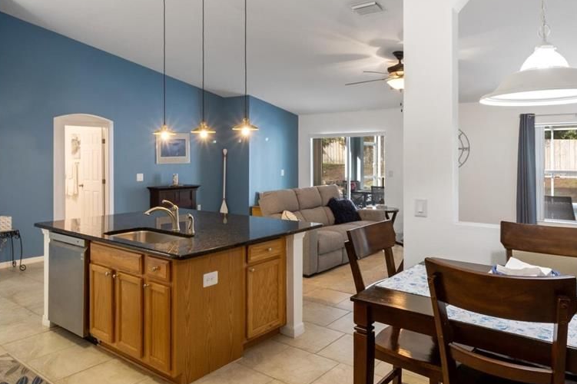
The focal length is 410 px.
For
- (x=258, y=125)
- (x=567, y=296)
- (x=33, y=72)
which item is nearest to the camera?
(x=567, y=296)

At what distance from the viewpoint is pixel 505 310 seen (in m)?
1.20

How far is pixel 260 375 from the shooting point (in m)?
2.87

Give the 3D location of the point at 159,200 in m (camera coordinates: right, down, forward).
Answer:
(-2.20, 0.13, 7.16)

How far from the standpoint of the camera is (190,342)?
2727 mm

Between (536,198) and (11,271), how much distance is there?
25.0ft

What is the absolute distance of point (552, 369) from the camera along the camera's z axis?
1.20 metres

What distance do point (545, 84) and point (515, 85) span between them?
0.10 metres

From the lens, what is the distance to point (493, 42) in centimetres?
437

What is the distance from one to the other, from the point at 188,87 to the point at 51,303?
519 cm

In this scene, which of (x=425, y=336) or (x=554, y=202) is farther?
(x=554, y=202)

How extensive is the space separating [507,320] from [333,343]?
2.08m

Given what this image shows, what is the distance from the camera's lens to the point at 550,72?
151 centimetres

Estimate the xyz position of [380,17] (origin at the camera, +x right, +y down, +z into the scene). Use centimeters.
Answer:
(99, -188, 427)

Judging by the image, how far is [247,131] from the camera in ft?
13.1

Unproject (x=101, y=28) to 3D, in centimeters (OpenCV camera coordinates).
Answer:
(-264, -231, 577)

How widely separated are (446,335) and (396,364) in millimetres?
522

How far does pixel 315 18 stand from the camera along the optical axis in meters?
4.55

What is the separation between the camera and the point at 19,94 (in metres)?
5.76

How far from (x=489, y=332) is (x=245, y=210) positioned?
7.15 metres

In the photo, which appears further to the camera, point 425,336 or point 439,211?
point 439,211

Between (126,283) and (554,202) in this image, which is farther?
(554,202)

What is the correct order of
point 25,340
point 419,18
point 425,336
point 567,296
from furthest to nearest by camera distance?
point 25,340 → point 419,18 → point 425,336 → point 567,296
